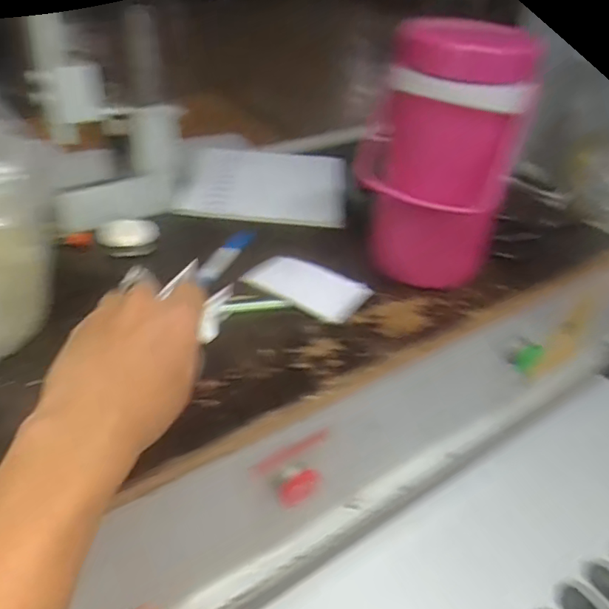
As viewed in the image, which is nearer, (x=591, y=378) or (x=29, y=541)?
(x=29, y=541)

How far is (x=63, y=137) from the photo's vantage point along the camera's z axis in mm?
571

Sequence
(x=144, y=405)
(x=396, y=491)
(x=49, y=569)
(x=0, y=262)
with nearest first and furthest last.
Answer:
(x=49, y=569) → (x=144, y=405) → (x=0, y=262) → (x=396, y=491)

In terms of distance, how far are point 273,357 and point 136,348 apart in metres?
0.18

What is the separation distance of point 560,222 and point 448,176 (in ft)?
0.93

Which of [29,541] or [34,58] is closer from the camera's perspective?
[29,541]

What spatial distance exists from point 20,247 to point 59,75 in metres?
0.20

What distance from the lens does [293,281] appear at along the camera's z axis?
0.61 meters

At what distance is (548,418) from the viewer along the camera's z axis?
41.18 inches

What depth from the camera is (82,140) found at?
588 mm

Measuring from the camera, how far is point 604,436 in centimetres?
94.1

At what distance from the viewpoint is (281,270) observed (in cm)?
61.4

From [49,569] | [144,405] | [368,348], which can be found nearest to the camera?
[49,569]

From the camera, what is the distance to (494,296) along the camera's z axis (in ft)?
2.02

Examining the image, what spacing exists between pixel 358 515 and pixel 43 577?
445 mm

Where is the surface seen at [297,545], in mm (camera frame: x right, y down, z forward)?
(-8, 260, 619)

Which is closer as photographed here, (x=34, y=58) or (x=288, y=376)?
(x=288, y=376)

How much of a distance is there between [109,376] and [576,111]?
2.861 ft

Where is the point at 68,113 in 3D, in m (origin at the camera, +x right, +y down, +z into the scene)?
(-0.231, -0.187, 0.562)

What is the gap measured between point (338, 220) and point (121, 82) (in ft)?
0.95

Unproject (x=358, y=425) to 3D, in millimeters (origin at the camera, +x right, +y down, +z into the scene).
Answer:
(55, 124, 589)

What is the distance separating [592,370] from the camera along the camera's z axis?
2.991ft

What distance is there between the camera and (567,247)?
0.74 meters
